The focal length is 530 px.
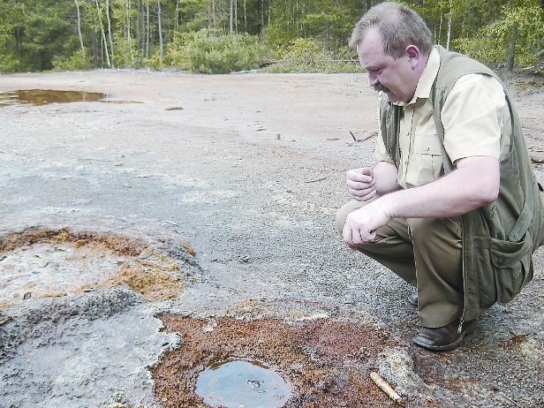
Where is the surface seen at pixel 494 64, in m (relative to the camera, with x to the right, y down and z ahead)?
(6.26, -3.93, 14.96)

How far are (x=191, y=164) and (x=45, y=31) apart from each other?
37083 millimetres

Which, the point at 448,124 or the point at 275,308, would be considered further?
the point at 275,308

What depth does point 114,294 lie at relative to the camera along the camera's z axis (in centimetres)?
246

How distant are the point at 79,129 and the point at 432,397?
23.2ft

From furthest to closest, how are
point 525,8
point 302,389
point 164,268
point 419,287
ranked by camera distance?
point 525,8 > point 164,268 > point 419,287 > point 302,389

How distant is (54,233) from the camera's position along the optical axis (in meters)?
3.28

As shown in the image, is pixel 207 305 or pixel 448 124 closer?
pixel 448 124

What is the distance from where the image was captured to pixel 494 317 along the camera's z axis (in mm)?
2623

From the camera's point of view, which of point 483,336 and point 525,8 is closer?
point 483,336

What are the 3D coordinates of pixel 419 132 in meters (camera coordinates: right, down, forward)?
(0.62, -0.30, 2.25)

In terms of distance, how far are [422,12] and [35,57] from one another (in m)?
29.2

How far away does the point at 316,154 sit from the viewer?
254 inches

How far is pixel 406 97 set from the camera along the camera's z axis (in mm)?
2265

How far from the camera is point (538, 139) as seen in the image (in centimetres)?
696

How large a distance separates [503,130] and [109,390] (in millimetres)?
1732

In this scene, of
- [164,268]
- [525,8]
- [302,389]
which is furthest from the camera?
[525,8]

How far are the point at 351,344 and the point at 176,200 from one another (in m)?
2.63

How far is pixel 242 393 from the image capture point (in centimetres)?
187

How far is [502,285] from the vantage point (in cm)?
224

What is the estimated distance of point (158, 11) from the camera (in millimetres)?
37469

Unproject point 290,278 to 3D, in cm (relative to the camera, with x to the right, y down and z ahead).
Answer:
(10, 43, 307)

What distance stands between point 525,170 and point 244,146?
16.1 feet
